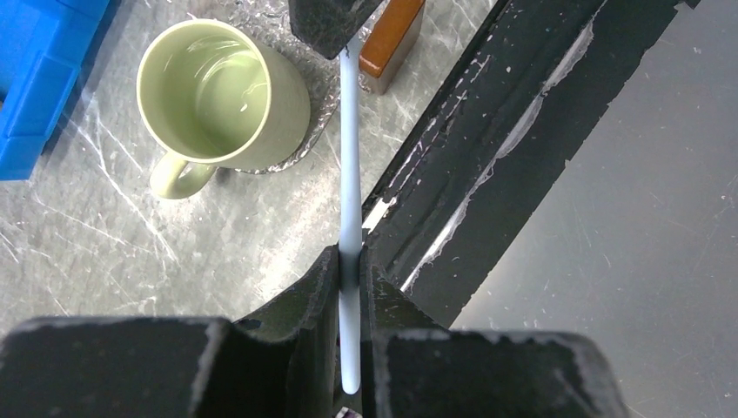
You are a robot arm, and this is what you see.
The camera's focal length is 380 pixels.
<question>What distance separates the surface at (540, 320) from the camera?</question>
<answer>The surface at (540, 320) is at a depth of 333 mm.</answer>
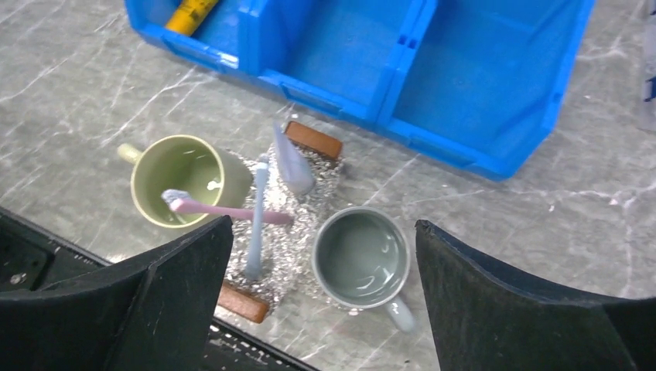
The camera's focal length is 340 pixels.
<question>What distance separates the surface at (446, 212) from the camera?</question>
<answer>The surface at (446, 212) is at a depth of 397 mm.</answer>
